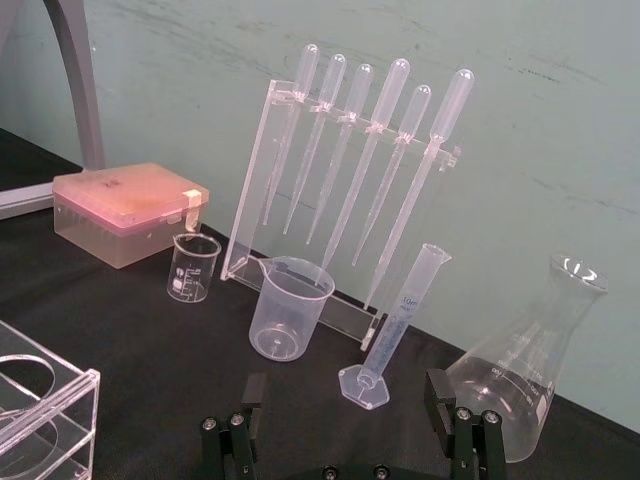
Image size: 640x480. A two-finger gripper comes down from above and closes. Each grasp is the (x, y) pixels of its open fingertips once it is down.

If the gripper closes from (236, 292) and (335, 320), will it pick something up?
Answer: Yes

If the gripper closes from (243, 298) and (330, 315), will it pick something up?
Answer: Yes

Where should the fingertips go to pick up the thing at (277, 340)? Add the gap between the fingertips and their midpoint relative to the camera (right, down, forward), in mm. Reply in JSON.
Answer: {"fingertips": [[236, 289], [334, 323]], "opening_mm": 81, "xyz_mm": [-30, 47, 310]}

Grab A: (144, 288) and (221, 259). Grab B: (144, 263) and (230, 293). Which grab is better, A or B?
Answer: B

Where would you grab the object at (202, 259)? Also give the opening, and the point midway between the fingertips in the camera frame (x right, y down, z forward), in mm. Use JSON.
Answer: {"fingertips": [[157, 262], [226, 284]], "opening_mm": 63, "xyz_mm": [-114, 24, 342]}

